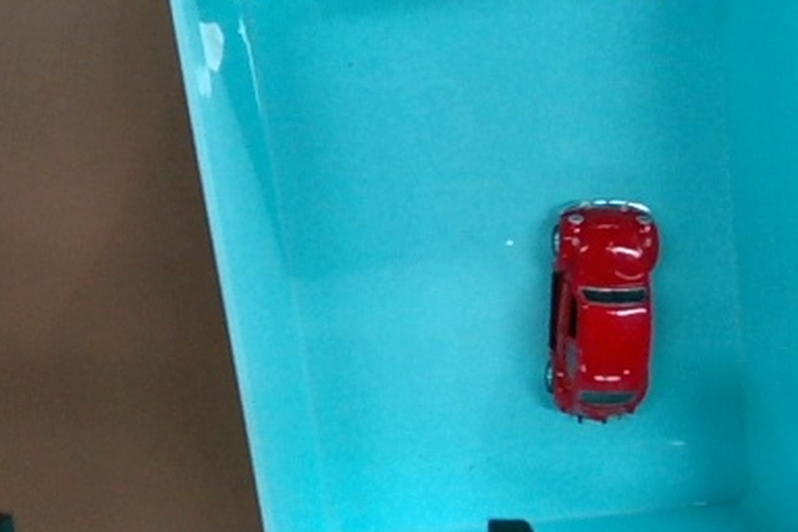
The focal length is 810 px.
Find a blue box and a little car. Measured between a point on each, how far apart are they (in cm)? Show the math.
Blue box: pixel (437, 52), depth ≈ 38.5 cm
Little car: pixel (607, 242), depth ≈ 36.5 cm
Gap across the image ≈ 11.7 cm
Depth gap = 38.5 − 36.5 = 2.0 cm
Straight-line distance = √(gap across the image² + depth gap²) = √(11.7² + 2.0²) = 11.9 cm
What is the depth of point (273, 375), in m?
0.360
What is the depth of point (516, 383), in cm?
41.3
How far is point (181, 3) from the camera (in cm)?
30.3
